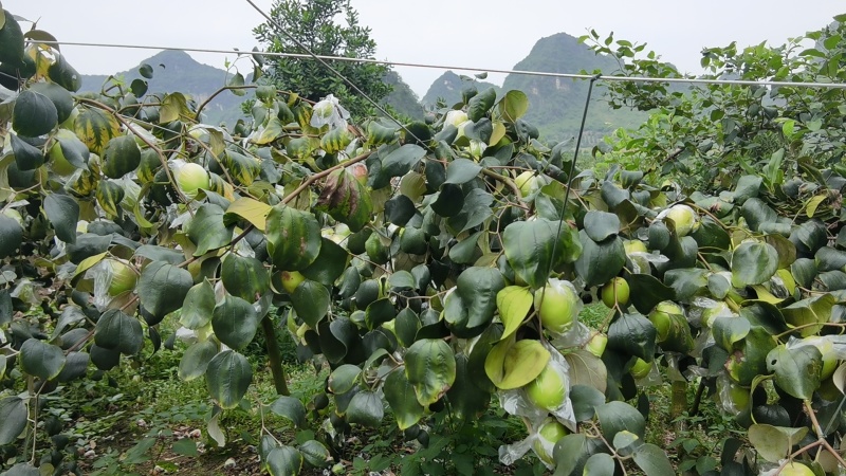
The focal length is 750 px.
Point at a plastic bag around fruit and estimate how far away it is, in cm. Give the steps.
Location: (536, 442)
Opposite edges: (499, 460), (565, 426)
Span in pixels = sqrt((565 - 499)^2 + (460 - 426)^2) = 74 px
True span: about 9.8 cm
Distance from the camera = focal length * true span / span in pixels = 750 * 9.8 / 74 = 99.3 cm
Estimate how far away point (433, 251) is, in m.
1.375
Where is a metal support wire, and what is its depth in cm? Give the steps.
Location: (570, 180)
Opposite edges: (540, 303), (593, 76)
Span in pixels = sqrt((593 - 540)^2 + (303 - 76)^2) = 233 px
True span: about 29.4 cm
Distance from the camera = focal length * true span / span in pixels = 750 * 29.4 / 233 = 94.6 cm
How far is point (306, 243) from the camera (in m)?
1.000
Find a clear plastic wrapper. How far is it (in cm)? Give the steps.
Location: (540, 412)
Opposite edges: (511, 463), (561, 353)
Span in pixels = sqrt((561 - 511)^2 + (463 - 353)^2) = 121 px
True span: about 16.0 cm
Distance from the camera = focal length * true span / span in pixels = 750 * 16.0 / 121 = 99.2 cm
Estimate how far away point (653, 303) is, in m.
1.087
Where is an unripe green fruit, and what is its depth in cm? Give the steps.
Location: (556, 306)
Opposite edges: (554, 279), (559, 333)
Span in pixels = sqrt((559 - 554)^2 + (333 - 279)^2) = 54 px
True span: about 7.2 cm
Distance from the camera = focal length * true span / span in pixels = 750 * 7.2 / 54 = 100.0 cm
